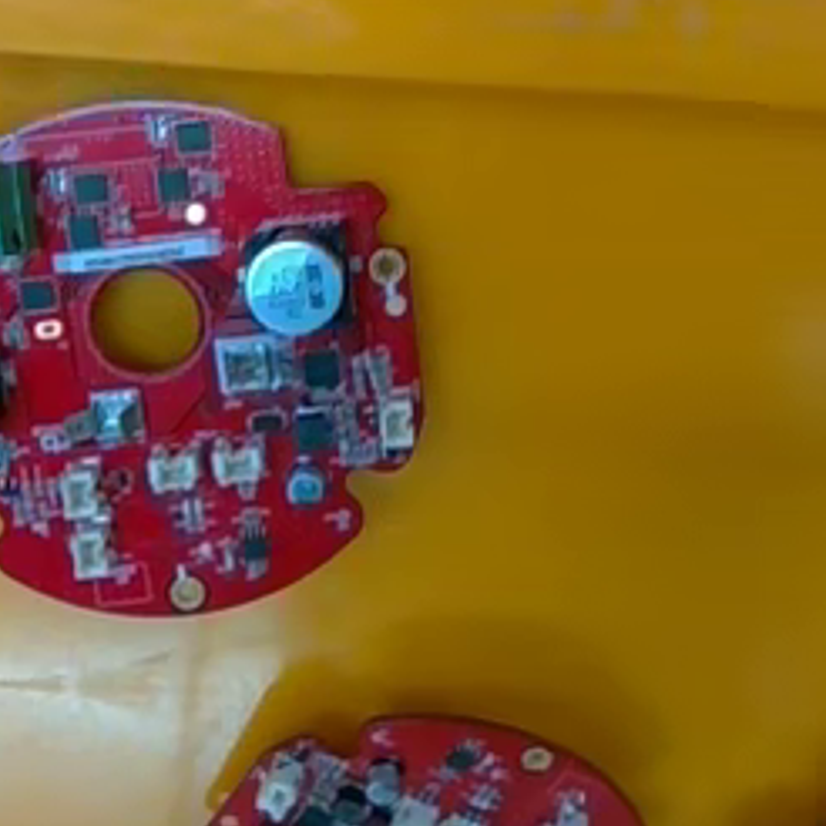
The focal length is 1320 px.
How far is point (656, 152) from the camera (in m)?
0.230
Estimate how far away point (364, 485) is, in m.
0.251
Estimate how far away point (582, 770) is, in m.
0.260
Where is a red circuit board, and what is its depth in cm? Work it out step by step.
Position in the image: (203, 481)
Edge pixels: (121, 104), (177, 608)
Span in pixels = √((177 - 121)² + (608 - 104)²) = 507 px
Real span ≈ 9.1 cm
Depth = focal length × real span / span in pixels = 1320 × 9.1 / 507 = 23.7 cm
